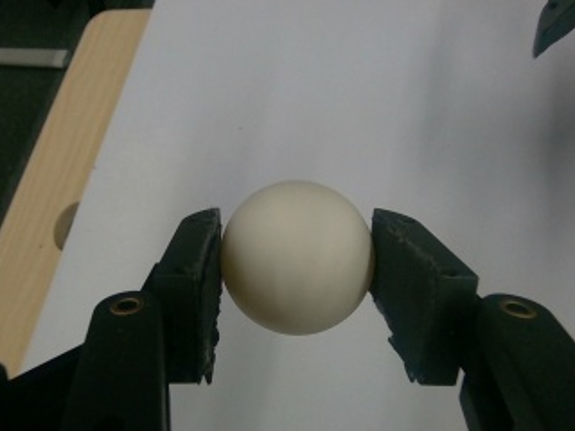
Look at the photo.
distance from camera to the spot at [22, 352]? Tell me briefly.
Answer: 312 mm from the camera.
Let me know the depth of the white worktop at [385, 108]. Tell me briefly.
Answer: 302 mm, roughly.
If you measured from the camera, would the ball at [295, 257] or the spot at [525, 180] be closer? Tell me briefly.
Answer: It looks like the ball at [295, 257] is nearer.
